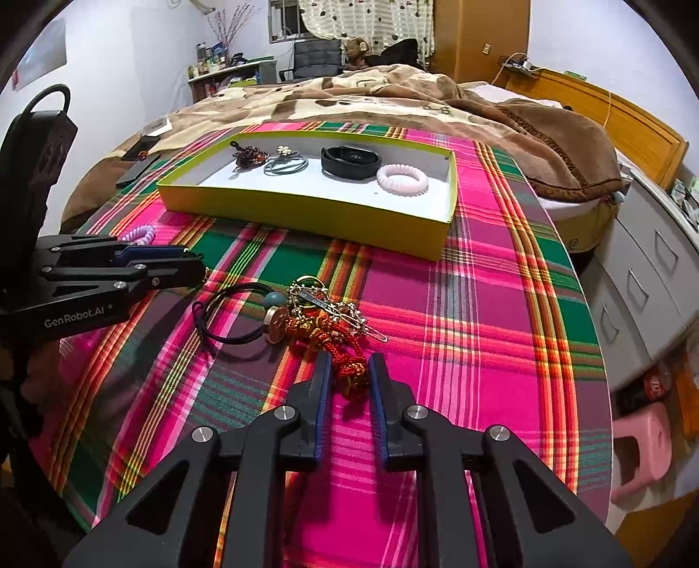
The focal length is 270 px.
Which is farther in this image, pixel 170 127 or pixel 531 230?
pixel 170 127

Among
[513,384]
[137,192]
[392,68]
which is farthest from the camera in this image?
[392,68]

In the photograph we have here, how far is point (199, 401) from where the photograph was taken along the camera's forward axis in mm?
115

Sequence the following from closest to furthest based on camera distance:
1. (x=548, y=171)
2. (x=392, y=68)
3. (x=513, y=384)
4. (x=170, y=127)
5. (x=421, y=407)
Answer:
(x=421, y=407) < (x=513, y=384) < (x=548, y=171) < (x=170, y=127) < (x=392, y=68)

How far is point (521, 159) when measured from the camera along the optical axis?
491 millimetres

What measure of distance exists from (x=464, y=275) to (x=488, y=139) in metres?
0.598

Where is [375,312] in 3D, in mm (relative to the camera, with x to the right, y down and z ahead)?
(16, 11, 153)

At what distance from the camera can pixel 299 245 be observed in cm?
18.9

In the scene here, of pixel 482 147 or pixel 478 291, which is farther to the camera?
pixel 482 147

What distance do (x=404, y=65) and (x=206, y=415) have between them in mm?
1668

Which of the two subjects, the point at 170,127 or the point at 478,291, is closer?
the point at 478,291

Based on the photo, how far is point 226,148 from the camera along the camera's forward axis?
293 millimetres

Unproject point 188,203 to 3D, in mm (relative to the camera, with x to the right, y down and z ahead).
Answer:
(-154, -86, 215)

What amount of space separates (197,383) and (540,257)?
0.859ft

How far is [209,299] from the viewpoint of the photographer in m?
0.158

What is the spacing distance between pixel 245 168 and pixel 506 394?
33.3 centimetres

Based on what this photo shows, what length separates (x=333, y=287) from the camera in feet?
0.538

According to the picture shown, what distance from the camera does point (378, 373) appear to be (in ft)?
0.337

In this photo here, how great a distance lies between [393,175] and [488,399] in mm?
228

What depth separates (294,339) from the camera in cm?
14.1

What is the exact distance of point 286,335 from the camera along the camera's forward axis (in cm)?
14.0

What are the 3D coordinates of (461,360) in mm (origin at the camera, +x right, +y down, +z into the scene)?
(61, 36, 131)

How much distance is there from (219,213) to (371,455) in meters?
0.219
